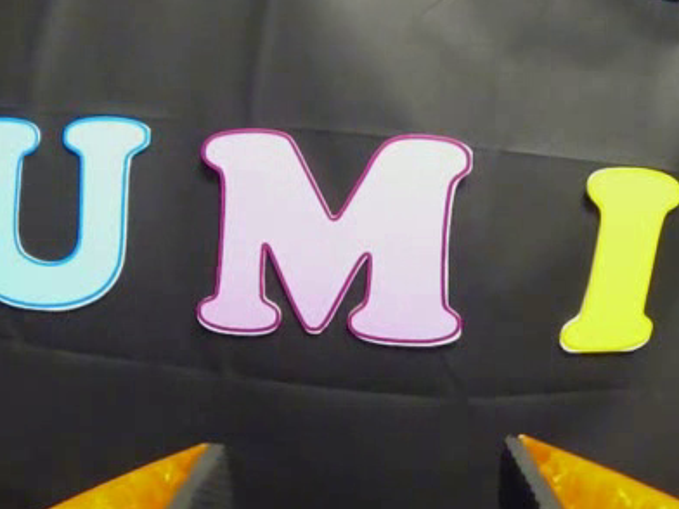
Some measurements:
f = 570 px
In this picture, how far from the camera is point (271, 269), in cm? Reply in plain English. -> From the lens, point (271, 269) is about 74.5cm away.
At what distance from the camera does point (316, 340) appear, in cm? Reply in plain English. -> Point (316, 340) lies at roughly 74.3cm from the camera.
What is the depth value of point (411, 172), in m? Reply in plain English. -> Point (411, 172) sits 0.727m from the camera.
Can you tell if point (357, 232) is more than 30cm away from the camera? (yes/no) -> Yes.
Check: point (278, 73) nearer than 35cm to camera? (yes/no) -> No.
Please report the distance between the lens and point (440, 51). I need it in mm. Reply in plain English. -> The estimated depth of point (440, 51) from the camera is 715mm.
